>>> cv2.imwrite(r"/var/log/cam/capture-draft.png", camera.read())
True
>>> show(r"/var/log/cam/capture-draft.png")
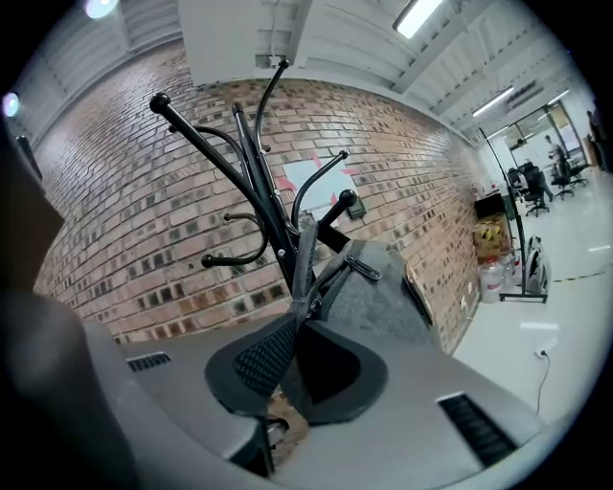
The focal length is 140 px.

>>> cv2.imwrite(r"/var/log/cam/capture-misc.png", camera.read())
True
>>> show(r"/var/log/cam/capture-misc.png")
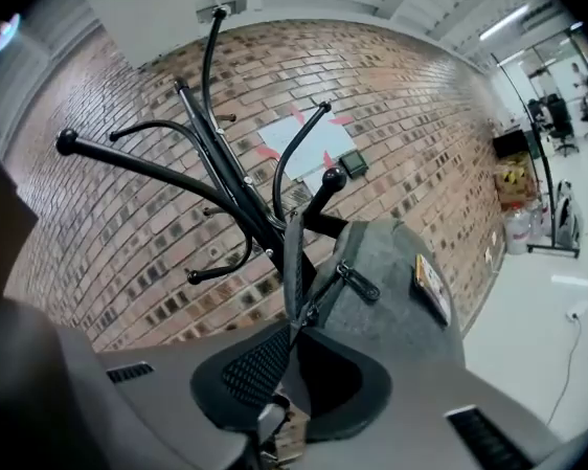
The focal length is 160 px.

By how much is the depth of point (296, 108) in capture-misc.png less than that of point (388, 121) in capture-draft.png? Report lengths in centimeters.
33.2 centimeters
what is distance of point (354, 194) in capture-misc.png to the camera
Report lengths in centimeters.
51.7 centimeters
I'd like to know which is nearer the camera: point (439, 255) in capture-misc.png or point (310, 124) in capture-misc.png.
point (310, 124) in capture-misc.png
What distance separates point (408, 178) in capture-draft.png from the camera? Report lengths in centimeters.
75.6 centimeters
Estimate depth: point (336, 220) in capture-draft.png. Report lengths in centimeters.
55.3 centimeters
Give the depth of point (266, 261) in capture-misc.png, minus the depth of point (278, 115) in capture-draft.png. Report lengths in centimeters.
-9.4 centimeters
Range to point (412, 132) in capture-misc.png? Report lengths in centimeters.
58.4 centimeters
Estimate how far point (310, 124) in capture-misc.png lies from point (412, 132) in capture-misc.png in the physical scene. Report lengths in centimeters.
73.7 centimeters
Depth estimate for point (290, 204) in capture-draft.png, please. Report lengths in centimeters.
52.0 centimeters
